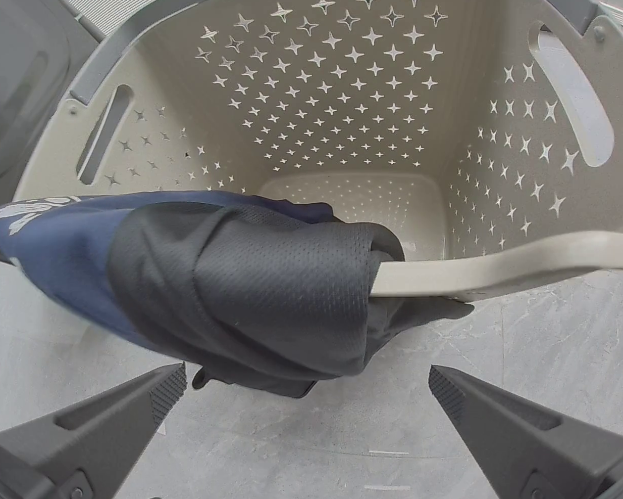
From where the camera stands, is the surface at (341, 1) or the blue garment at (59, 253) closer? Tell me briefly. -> Closer: the blue garment at (59, 253)
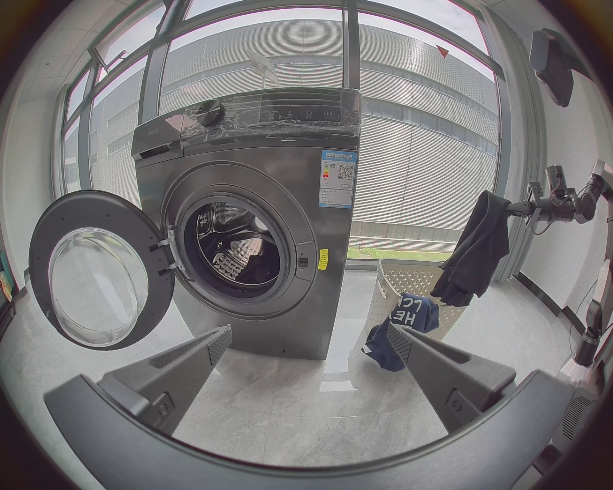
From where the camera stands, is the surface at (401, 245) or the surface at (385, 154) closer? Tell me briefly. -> Closer: the surface at (385, 154)
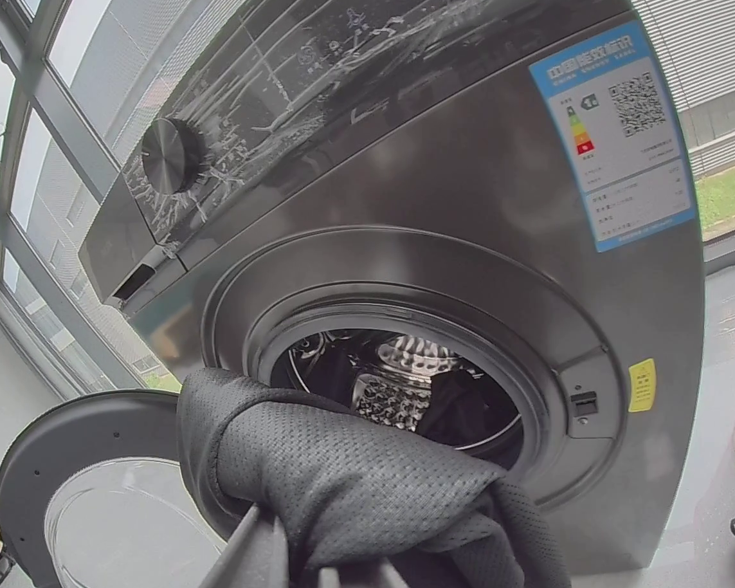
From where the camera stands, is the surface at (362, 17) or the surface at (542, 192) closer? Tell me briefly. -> Closer: the surface at (362, 17)
